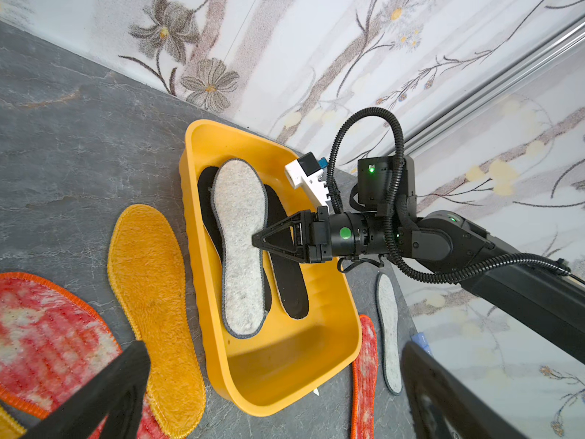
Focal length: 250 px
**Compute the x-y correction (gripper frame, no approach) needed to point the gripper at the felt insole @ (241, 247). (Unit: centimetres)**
left: 4.8, down: 9.6

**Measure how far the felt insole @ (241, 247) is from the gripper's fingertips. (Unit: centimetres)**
24.0

